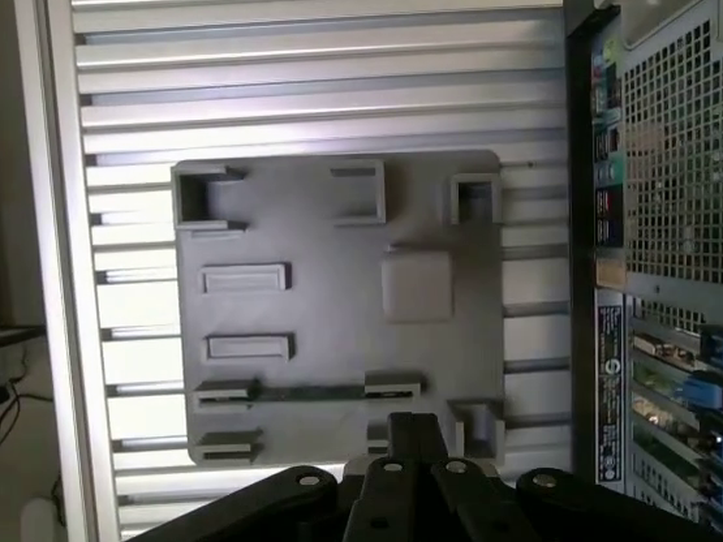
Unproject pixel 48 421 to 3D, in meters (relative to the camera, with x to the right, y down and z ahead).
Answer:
(-0.770, 0.371, 1.269)

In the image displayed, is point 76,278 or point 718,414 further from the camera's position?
point 76,278

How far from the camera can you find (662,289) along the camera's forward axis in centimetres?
25.4

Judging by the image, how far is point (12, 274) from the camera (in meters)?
1.209

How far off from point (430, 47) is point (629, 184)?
15.6 centimetres

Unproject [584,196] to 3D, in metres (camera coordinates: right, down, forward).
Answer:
(0.145, -0.049, 0.328)

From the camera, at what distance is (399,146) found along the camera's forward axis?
34.4 cm

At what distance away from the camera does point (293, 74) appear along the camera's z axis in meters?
0.344

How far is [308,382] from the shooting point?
0.347m

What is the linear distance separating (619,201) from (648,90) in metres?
0.064

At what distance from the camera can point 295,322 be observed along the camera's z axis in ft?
1.129

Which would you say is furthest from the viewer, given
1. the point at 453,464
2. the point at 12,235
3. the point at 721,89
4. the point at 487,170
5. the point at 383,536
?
the point at 12,235

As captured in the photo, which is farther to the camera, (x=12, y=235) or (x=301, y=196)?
(x=12, y=235)

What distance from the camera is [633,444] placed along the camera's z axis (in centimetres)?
32.3

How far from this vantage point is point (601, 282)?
1.054 ft

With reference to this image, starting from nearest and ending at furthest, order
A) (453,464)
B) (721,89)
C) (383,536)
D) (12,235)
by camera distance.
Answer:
(383,536)
(453,464)
(721,89)
(12,235)

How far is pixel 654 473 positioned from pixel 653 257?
13.6cm

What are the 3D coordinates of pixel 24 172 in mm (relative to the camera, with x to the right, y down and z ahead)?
(-778, -227, 1190)

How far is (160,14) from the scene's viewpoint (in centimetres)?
34.6

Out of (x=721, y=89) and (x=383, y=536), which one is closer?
(x=383, y=536)

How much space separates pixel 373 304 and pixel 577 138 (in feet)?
0.560

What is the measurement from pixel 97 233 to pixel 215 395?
0.458 feet

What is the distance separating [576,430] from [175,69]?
0.366m
